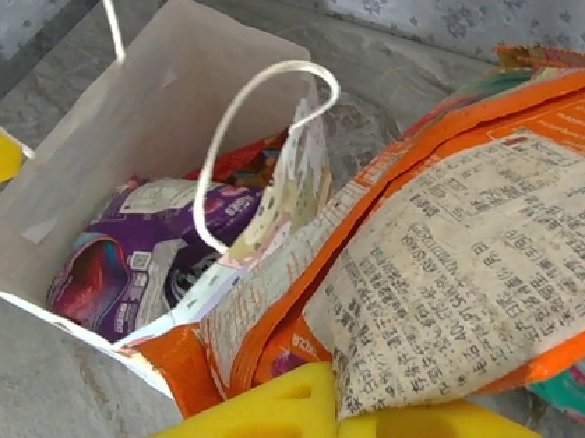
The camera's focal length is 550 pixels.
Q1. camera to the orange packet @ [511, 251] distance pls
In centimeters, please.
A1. About 8.0cm.

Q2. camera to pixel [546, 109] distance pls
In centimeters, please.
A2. About 10.7cm.

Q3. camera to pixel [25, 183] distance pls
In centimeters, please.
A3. About 32.0cm.

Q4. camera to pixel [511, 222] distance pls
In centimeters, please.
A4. About 8.5cm.

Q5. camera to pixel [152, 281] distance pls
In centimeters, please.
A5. About 32.4cm.

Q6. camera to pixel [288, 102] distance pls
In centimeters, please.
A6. About 39.1cm.

